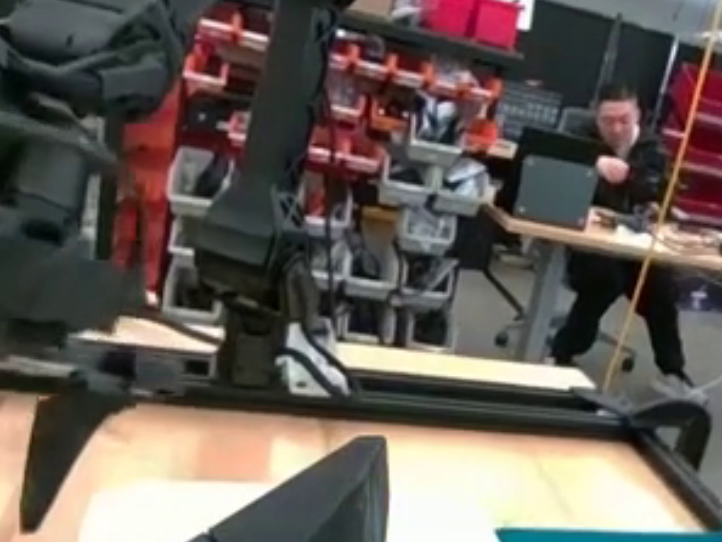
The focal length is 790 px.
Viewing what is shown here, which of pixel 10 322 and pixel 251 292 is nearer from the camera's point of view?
pixel 10 322

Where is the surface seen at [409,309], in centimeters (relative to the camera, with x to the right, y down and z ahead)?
(15.3, 11.9, 237.7)

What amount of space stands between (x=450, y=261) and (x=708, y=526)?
1.787m

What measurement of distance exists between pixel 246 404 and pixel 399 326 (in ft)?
5.715

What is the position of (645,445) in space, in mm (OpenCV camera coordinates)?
(267, 164, 702)

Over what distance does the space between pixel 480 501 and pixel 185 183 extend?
184.9 centimetres

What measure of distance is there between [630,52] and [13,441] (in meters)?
4.709

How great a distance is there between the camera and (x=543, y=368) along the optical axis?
85.4cm

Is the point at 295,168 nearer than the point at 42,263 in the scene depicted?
No

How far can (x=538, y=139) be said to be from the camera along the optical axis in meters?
2.256

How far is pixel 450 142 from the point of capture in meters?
2.220

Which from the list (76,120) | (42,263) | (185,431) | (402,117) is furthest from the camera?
(402,117)

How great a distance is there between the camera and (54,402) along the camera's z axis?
425 mm

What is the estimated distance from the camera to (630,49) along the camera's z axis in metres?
4.649

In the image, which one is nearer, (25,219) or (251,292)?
(25,219)

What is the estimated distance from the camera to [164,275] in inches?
93.87

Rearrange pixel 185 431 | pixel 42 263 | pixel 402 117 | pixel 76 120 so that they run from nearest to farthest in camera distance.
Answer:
pixel 42 263
pixel 76 120
pixel 185 431
pixel 402 117

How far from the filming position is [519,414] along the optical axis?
70.8cm

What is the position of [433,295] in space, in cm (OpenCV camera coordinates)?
(22.4, 7.4, 235.7)

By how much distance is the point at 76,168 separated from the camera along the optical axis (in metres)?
0.436

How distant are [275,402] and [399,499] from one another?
0.256 metres

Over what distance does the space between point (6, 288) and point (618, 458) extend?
1.724 ft

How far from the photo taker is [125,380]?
0.428m
